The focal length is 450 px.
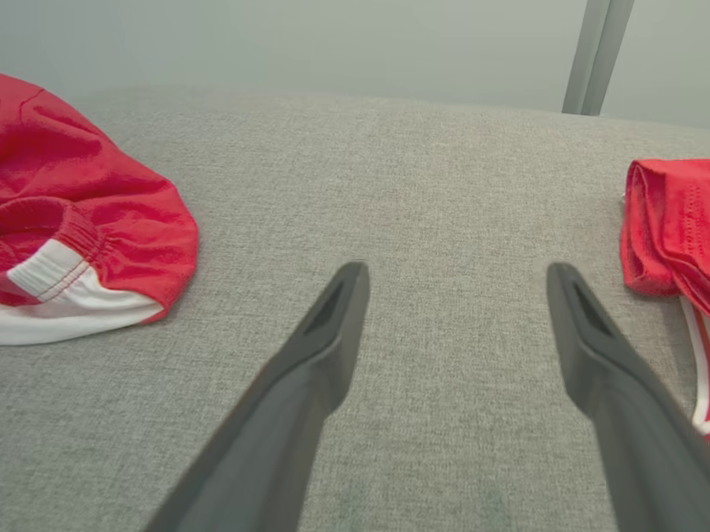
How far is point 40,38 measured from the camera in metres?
0.802

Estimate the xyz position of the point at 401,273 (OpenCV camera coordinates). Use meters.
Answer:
(0.024, 0.004, 0.227)

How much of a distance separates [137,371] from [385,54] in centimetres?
62.3

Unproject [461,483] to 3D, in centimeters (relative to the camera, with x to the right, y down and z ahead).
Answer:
(3.8, 7.8, 15.7)

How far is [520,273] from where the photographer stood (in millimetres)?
220

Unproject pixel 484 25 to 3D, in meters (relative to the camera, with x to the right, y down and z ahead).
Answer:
(0.187, -0.355, 0.621)

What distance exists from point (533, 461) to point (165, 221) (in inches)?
8.49

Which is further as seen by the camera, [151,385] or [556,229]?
[556,229]

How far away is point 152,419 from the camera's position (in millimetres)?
187

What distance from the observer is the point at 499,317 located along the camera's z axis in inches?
7.95

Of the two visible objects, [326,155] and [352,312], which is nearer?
[352,312]

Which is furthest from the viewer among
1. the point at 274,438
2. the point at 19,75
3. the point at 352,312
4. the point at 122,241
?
the point at 19,75

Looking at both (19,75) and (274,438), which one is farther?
(19,75)

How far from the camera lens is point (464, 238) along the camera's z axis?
0.243 meters

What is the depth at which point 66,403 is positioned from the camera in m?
0.196

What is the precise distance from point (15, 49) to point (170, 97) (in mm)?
601

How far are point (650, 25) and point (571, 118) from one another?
365mm

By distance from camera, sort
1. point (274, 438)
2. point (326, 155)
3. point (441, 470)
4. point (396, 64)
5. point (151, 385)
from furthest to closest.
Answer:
point (396, 64) → point (326, 155) → point (151, 385) → point (441, 470) → point (274, 438)

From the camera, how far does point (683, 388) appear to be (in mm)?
167

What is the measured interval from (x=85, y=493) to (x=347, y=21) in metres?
0.670

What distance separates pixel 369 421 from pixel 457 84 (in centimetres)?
63.7

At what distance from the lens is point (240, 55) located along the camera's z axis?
74.2 centimetres

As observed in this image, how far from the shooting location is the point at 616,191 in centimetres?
26.8
